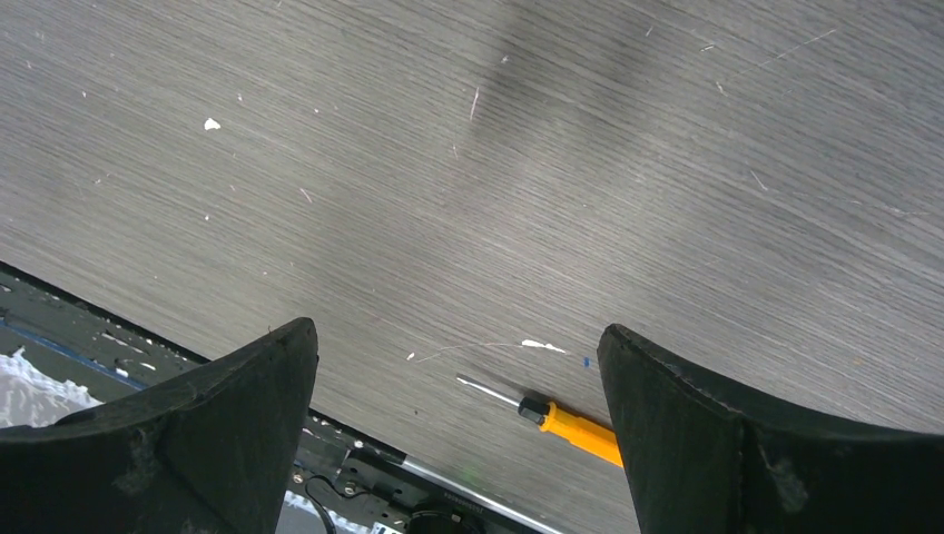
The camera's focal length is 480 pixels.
1. Give the lateral move that would center the gripper on the screwdriver at (588, 436).
Right by 8.2 centimeters
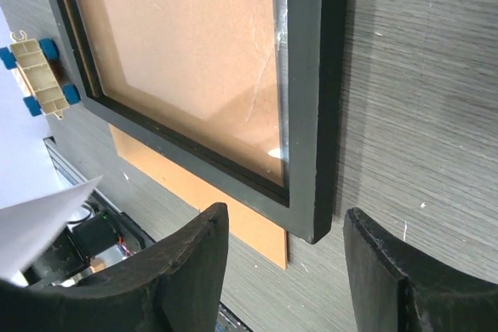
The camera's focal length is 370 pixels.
2. Give the lateral move that would center the gripper on the brown board at (258, 232).
Left by 2.7 centimeters
